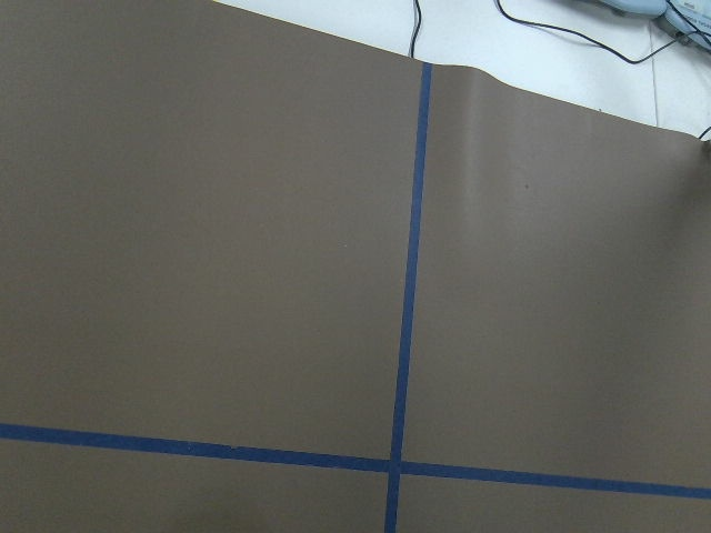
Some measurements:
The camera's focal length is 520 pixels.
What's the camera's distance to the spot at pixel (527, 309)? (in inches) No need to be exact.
It's roughly 20 inches from the lens.
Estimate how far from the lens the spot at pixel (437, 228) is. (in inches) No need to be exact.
Roughly 20 inches.
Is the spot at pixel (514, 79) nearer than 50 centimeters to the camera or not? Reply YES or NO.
NO
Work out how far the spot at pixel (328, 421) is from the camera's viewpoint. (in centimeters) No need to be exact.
The depth is 43 centimeters.
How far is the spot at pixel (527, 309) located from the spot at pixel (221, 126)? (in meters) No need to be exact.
I get 0.33 meters.
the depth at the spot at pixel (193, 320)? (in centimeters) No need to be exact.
42 centimeters from the camera.
